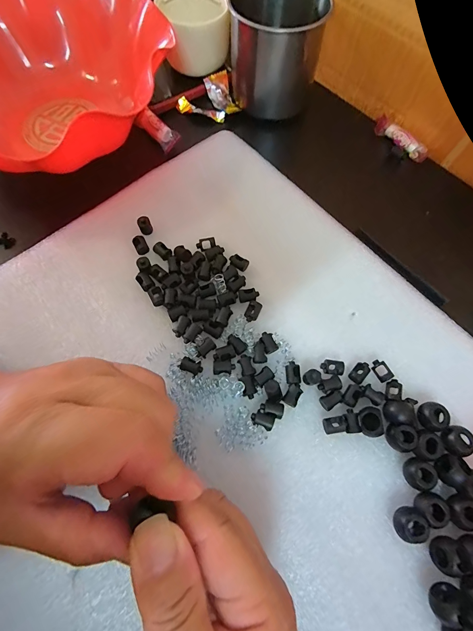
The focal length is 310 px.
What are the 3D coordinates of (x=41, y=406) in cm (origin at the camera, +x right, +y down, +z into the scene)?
(-6.9, 3.2, 10.8)

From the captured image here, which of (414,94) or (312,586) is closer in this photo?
(312,586)

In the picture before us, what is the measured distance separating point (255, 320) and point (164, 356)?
0.224 feet

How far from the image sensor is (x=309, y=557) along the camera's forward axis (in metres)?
0.178

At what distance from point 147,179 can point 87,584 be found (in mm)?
282

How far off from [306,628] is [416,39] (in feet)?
1.380

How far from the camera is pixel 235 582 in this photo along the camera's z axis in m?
0.120

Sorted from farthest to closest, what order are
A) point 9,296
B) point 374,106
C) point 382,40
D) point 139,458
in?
point 374,106
point 382,40
point 9,296
point 139,458

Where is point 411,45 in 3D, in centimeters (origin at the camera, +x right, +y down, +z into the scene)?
(14.6, -22.5, 25.6)

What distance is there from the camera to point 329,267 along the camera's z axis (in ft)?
0.791

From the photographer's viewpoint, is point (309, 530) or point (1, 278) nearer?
point (309, 530)

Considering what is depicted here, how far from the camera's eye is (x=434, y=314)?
22.6 cm

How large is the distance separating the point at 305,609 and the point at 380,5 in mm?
431

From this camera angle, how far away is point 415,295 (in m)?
0.229

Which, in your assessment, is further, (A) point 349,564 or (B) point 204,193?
(B) point 204,193

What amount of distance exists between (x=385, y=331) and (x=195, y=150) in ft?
0.734

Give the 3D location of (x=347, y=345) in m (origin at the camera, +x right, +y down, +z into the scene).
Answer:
(0.080, 0.021, 0.222)

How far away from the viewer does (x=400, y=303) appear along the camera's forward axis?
0.229 m

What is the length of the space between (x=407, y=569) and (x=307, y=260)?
0.674 feet

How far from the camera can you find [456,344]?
8.65 inches

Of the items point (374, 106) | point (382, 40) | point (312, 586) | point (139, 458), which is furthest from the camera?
point (374, 106)

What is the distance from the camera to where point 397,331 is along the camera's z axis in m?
0.224

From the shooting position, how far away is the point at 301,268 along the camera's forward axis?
241mm
